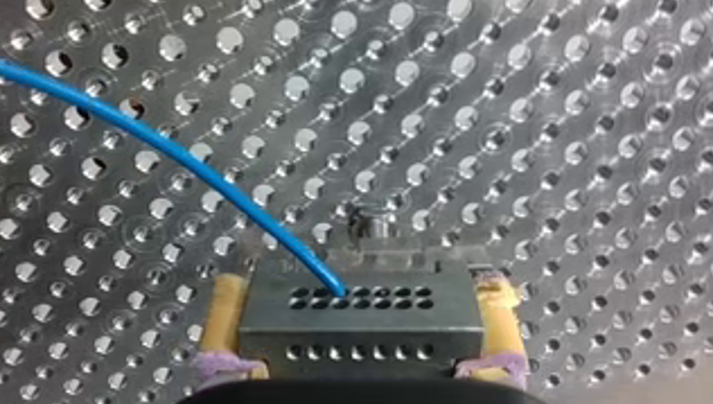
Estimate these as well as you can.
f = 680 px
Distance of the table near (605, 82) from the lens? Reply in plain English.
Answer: Depth: 24.4 cm.
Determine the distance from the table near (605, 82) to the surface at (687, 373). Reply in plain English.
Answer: It comes to 14.5 cm.
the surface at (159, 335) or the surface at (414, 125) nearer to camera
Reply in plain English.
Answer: The closer one is the surface at (414, 125).
